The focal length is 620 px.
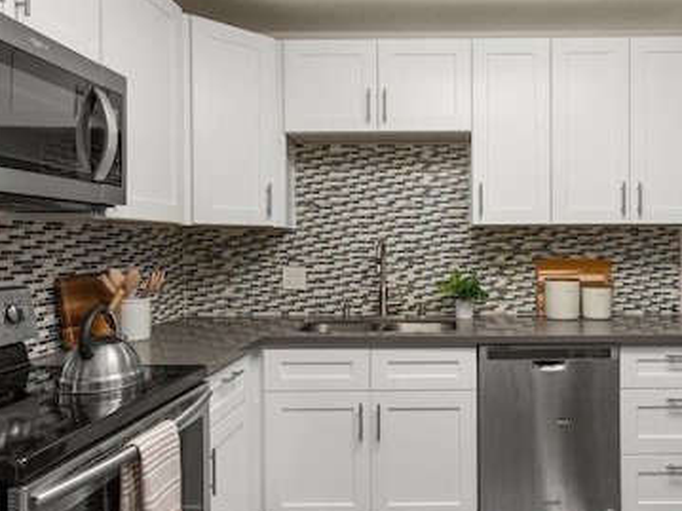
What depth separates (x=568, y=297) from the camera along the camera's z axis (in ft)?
9.59

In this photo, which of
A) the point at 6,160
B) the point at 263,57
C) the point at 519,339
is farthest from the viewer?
the point at 263,57

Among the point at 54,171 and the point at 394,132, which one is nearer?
the point at 54,171

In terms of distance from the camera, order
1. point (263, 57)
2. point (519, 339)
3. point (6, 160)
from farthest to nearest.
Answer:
point (263, 57) > point (519, 339) > point (6, 160)

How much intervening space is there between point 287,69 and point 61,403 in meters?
1.93

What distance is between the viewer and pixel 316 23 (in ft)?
10.5

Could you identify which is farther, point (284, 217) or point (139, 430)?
point (284, 217)

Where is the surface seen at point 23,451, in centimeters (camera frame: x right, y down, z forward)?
(-56, 35, 123)

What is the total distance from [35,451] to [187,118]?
68.9 inches

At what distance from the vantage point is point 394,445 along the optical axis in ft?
8.59

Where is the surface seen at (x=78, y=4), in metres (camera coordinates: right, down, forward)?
(-0.74, -0.73, 1.93)

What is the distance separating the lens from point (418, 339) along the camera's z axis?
2566 mm

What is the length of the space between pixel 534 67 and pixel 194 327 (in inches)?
78.4

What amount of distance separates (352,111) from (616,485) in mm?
2031

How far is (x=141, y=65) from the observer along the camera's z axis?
92.5 inches

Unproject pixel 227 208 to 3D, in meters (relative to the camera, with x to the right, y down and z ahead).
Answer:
(-0.48, -0.21, 2.82)

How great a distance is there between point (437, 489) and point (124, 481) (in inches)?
58.8

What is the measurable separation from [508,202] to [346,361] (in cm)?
105

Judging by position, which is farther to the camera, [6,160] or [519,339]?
[519,339]

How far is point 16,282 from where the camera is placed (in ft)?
7.26

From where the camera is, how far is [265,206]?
116 inches

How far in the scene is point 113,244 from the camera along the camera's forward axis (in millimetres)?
2813

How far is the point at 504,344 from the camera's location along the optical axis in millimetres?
2507
